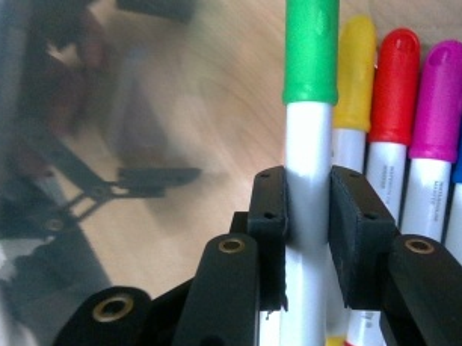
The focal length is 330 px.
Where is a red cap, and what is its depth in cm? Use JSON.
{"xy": [397, 61], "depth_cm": 12.8}
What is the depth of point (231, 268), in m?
0.065
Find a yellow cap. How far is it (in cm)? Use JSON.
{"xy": [358, 38], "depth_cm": 12.9}
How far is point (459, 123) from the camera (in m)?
0.123
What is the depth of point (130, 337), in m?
0.051
